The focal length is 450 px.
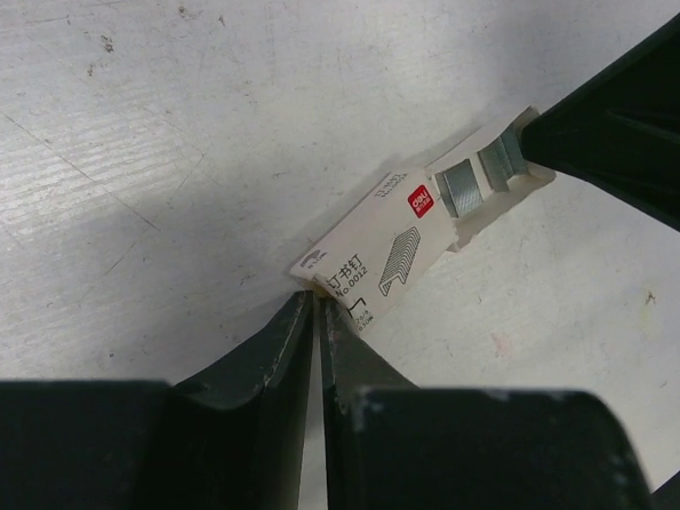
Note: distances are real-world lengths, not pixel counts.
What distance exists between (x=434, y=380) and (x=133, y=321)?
0.11 metres

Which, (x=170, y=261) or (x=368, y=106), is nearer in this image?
(x=170, y=261)

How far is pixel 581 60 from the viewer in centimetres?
19.9

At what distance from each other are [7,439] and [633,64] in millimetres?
150

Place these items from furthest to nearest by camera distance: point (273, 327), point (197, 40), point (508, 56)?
1. point (508, 56)
2. point (197, 40)
3. point (273, 327)

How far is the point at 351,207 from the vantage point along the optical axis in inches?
6.20

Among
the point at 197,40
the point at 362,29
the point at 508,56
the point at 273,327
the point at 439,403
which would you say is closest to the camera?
the point at 439,403

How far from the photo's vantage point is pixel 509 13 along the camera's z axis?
0.591 ft

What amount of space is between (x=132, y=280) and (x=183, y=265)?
0.050 ft

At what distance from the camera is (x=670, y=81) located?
0.380ft

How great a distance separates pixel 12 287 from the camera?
0.386 feet

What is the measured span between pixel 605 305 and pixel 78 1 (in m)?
0.24

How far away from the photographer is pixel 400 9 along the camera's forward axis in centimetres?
16.0

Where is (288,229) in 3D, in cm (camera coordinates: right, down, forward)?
(-1.7, -0.8, 14.9)

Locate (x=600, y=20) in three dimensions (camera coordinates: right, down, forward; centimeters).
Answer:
(11.7, -10.5, 20.2)

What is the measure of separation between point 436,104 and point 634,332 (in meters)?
0.16

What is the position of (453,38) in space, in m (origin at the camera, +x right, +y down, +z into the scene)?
(0.043, -0.082, 0.170)

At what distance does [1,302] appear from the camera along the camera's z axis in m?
0.12

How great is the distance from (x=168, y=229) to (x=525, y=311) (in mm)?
149

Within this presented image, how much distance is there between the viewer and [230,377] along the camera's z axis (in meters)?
0.08

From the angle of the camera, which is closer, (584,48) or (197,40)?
(197,40)

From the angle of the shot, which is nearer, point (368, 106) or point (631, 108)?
point (631, 108)

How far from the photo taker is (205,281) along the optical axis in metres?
0.14
